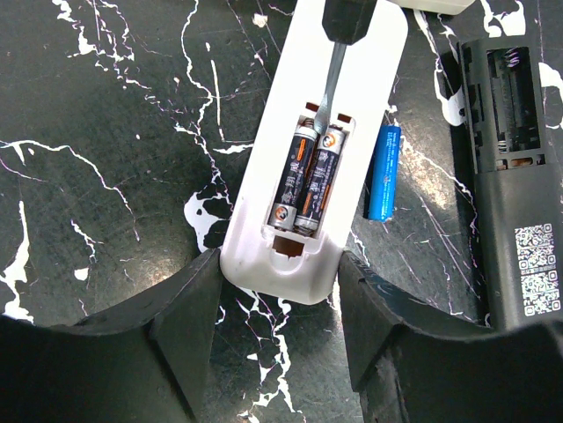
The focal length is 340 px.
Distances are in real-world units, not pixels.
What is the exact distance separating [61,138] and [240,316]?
10.9 cm

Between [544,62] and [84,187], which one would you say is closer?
[84,187]

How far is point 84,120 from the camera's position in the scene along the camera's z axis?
145 millimetres

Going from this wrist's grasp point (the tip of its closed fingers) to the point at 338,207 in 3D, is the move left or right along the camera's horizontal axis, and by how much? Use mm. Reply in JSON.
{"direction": "right", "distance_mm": 24}

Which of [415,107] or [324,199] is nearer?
[324,199]

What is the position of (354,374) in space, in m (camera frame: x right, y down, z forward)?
(0.024, 0.053, 0.113)

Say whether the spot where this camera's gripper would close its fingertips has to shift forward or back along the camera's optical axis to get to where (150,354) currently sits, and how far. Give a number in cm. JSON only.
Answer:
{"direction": "back", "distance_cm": 8.0}

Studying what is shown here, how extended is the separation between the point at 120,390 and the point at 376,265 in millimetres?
125

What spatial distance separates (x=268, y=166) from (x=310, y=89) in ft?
0.113

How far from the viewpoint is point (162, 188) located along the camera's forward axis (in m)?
0.150

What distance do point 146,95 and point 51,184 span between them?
55mm

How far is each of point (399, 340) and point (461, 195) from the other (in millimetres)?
119

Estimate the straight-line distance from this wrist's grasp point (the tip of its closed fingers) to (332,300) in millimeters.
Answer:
34

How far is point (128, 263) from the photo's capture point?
0.488ft

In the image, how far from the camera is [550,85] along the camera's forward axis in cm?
17.0

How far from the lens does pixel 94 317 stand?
0.076 m

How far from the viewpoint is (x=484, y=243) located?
160mm

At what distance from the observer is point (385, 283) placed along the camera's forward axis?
4.12 inches

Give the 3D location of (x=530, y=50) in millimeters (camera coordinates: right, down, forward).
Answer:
(114, -75, 156)

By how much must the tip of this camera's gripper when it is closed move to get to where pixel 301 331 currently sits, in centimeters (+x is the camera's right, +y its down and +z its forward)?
(1.0, 3.5, 0.9)

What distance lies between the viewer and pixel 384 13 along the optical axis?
0.447ft

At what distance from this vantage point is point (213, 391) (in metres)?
0.155

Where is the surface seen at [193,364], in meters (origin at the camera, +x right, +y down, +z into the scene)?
(-0.027, 0.045, 0.103)

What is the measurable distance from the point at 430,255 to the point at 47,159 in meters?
0.178
